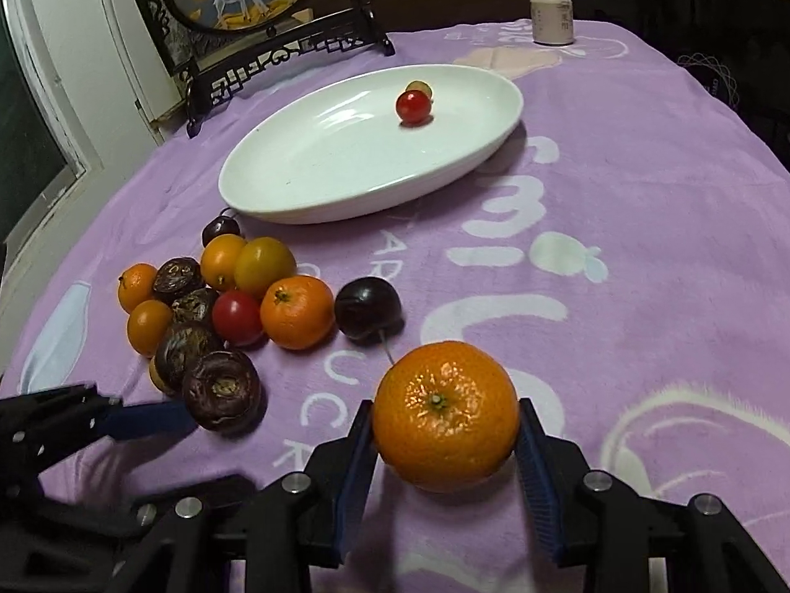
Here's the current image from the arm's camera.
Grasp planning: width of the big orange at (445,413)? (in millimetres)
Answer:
Something like 43 millimetres.
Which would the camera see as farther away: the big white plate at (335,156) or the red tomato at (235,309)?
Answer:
The big white plate, it's more distant.
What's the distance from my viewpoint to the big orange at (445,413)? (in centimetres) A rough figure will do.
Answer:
The depth is 10 centimetres.
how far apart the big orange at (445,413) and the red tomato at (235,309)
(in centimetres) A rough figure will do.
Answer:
That's roughly 14 centimetres.
